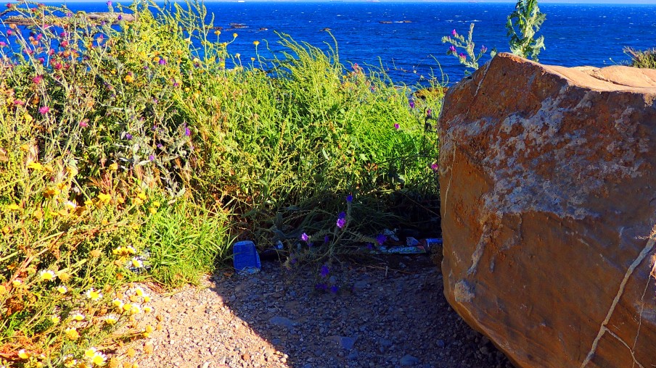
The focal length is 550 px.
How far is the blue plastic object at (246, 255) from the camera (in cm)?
370.3
